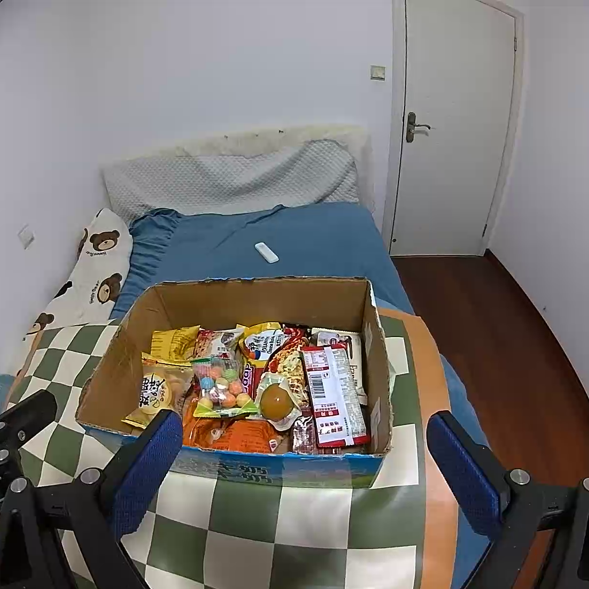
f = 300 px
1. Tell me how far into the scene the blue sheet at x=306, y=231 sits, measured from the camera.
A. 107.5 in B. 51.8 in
B
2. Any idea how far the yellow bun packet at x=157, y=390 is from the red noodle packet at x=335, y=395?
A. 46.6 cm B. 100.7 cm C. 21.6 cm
C
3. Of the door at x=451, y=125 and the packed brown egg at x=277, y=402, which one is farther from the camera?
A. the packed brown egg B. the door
B
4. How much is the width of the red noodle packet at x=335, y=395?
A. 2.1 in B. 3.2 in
A
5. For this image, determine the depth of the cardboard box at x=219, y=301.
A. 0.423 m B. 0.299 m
A
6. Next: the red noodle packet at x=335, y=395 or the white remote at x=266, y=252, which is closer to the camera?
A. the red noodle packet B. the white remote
A
